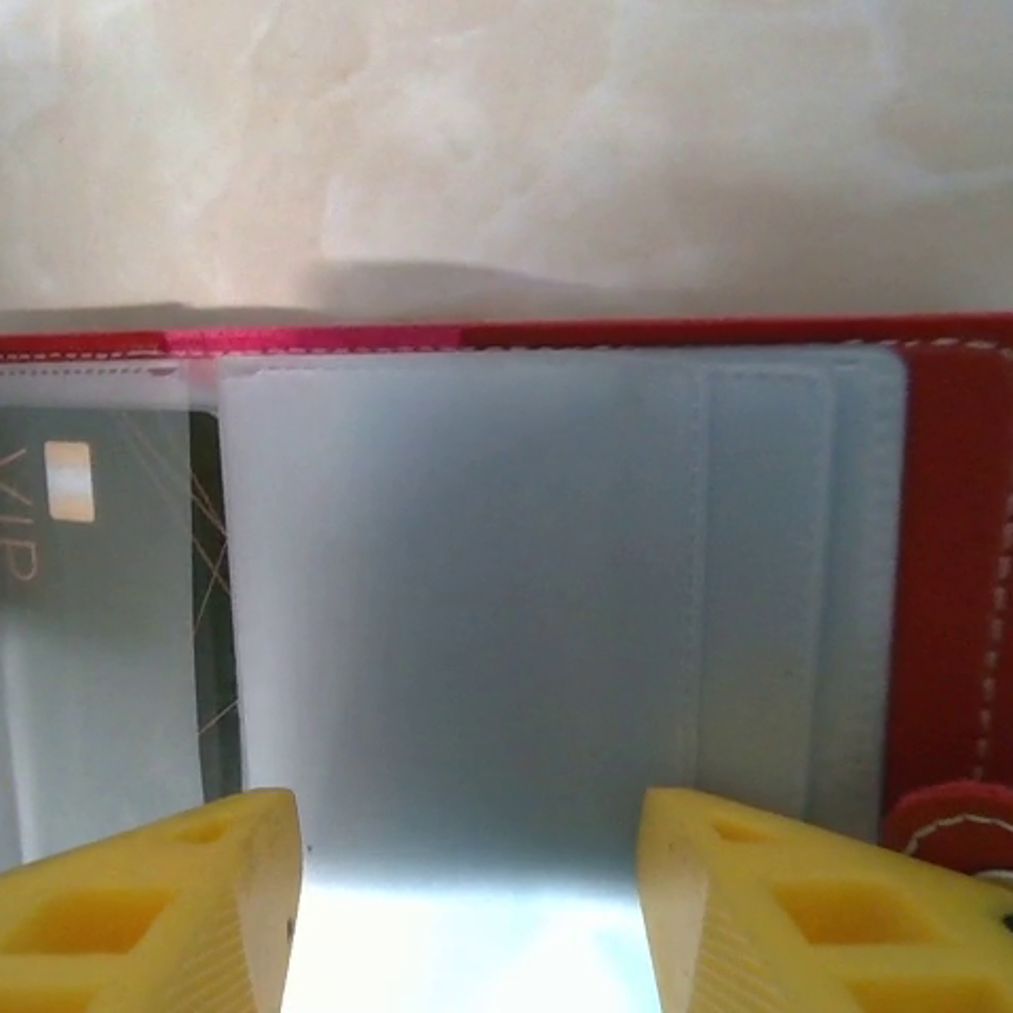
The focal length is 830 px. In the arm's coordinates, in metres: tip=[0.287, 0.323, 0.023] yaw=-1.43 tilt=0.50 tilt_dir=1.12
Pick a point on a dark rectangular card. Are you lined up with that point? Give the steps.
Dark rectangular card: pixel (85, 634)
Going straight down, the gripper lands at: (502, 792)
Gap right in the picture ≈ -0.065 m
Gap up in the picture ≈ 0.013 m
Picture right, in the arm's axes = (cos(yaw), sin(yaw)) = (cos(-1.43), sin(-1.43)) = (0.140, -0.990)
Picture up, in the arm's axes = (-sin(yaw), cos(yaw)) = (0.990, 0.140)
Move = gap right · picture right + gap up · picture up = -0.065 · (0.140, -0.990) + 0.013 · (0.990, 0.140) = (0.004, 0.066) m
Goal = tip + move = (0.287, 0.323) + (0.004, 0.066) = (0.291, 0.389) m
Length of the move = √(0.004² + 0.066²) = 0.066 m
Lined up (within 0.02 m)? 0.066 ≥ 0.02, so no
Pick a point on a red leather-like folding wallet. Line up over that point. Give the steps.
Red leather-like folding wallet: pixel (971, 549)
Going straight down, the gripper lands at: (502, 792)
Gap right in the picture ≈ 0.046 m
Gap up in the picture ≈ 0.035 m
Picture right, in the arm's axes = (cos(yaw), sin(yaw)) = (cos(-1.43), sin(-1.43)) = (0.140, -0.990)
Picture up, in the arm's axes = (-sin(yaw), cos(yaw)) = (0.990, 0.140)
Move = gap right · picture right + gap up · picture up = 0.046 · (0.140, -0.990) + 0.035 · (0.990, 0.140) = (0.041, -0.041) m
Goal = tip + move = (0.287, 0.323) + (0.041, -0.041) = (0.328, 0.282) m
Length of the move = √(0.041² + (-0.041)²) = 0.058 m
Lined up already (within 0.02 m)? 0.058 ≥ 0.02, so no
